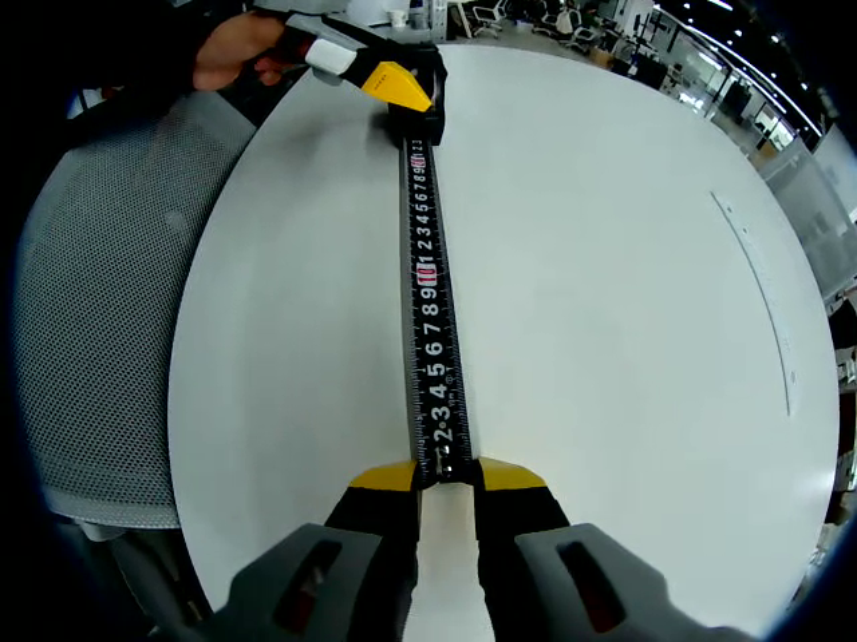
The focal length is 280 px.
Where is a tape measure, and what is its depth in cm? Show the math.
Location: (435, 377)
Edges: (404, 313), (452, 308)
Apparent size = √((452 - 404)² + (313 - 308)²) = 48 px
Actual size ≈ 2.3 cm
Depth = focal length · actual size / apparent size = 280 · 2.3 / 48 = 13.4 cm
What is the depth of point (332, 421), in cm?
13.3
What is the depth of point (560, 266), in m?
0.162
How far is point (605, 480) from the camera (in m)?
0.119
